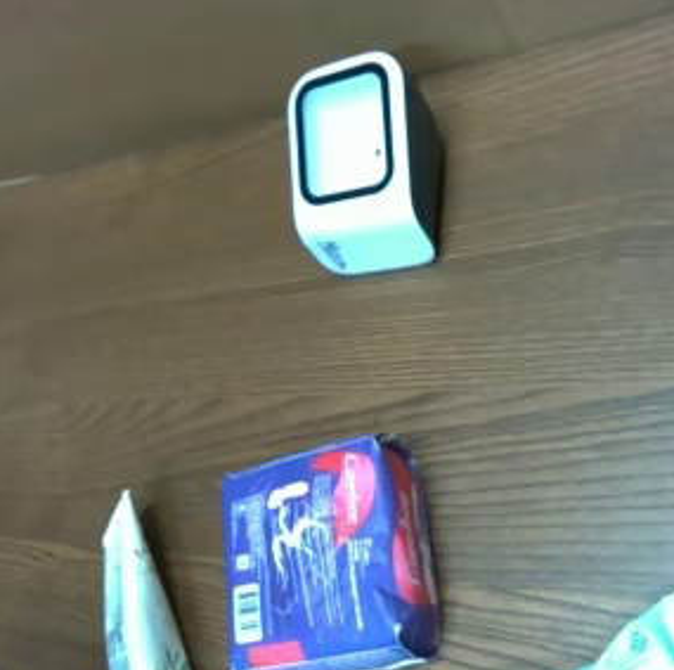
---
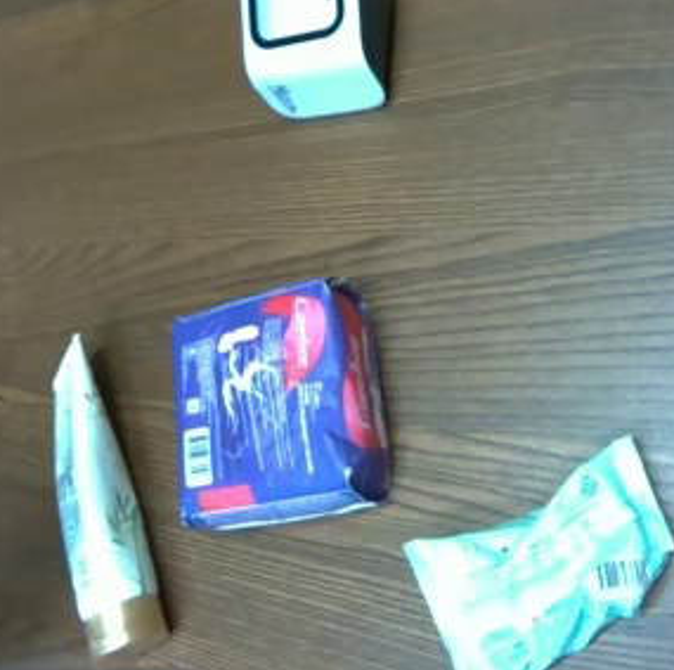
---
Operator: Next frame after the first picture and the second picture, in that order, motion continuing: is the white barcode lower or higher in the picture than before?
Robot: Higher
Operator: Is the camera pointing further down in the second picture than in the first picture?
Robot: Yes
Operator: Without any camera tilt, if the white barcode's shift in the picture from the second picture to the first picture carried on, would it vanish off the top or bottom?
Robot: Bottom
